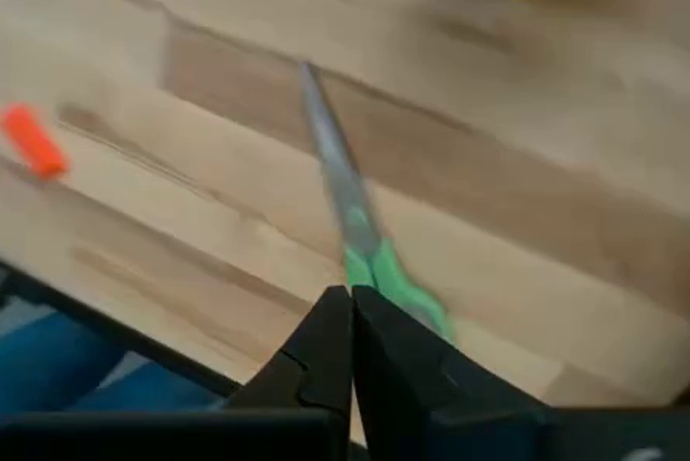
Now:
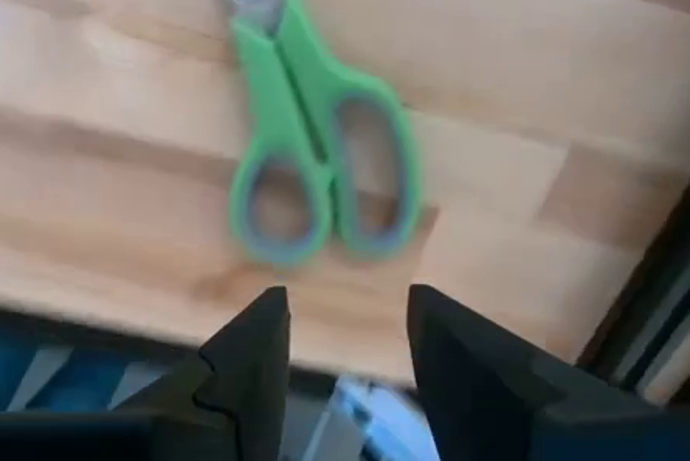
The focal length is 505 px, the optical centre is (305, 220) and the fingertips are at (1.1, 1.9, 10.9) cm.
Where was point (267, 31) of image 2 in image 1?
[366, 256]
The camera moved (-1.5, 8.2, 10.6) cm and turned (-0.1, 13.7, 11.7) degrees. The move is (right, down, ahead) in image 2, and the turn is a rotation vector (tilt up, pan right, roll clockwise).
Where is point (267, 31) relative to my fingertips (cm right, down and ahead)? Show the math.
Same point in image 1: (366, 256)
Lens distortion: small
With the camera's turn undone = (366, 256) rotated by (0.1, -13.7, -11.7) degrees = (251, 254)
Disparity in y = 254 - 31 = 223 px
Pixels from centre = 254 - 220 = 34 px
Depth = (focal length * move down - pixels from centre * move ahead) / disparity = (505 * 8.2 - 34 * 10.6) / 223 = (4141 - 360.4) / 223 = 3780.6 / 223 = 17.0 cm
Right of the camera = (x - centre x) * depth / focal length = (267 - 305) * 17.0 / 505 = -1.3 cm
Down from the camera = (y - centre y) * depth / focal length = (31 - 220) * 17.0 / 505 = -6.4 cm
From the fingertips = (right, down, depth) - fingertips = (-1.3, -6.4, 17.0) - (1.1, 1.9, 10.9) = (-2.4, -8.3, 6.1) cm
Between the fingers? no
